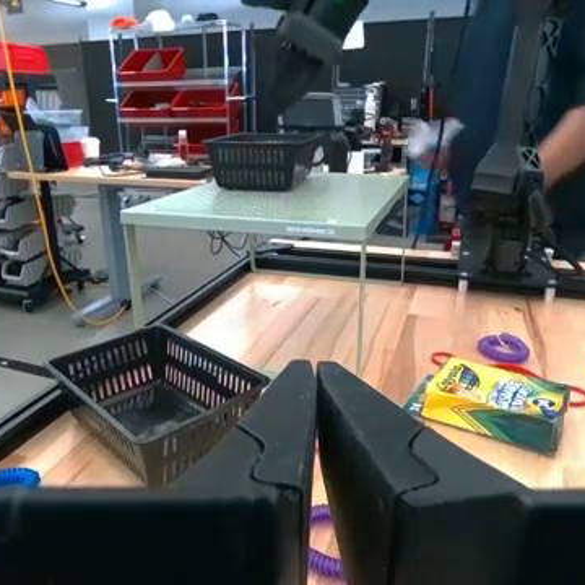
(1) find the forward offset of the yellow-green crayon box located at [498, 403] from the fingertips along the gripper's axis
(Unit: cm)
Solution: 25.7
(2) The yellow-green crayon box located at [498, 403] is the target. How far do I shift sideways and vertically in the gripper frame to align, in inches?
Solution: right by 6.5 and down by 6.3
